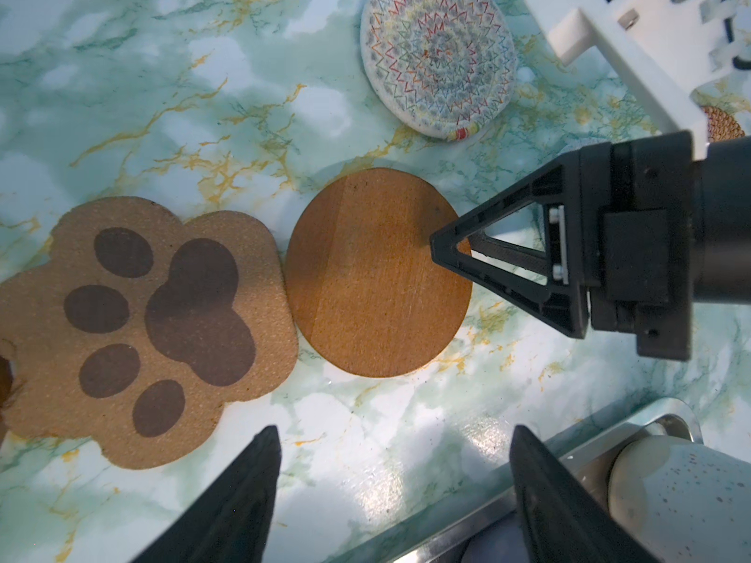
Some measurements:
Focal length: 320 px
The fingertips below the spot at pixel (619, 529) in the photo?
no

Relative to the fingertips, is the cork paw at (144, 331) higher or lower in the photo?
higher

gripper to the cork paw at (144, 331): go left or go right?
left

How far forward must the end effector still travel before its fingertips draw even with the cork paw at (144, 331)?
5.9 cm

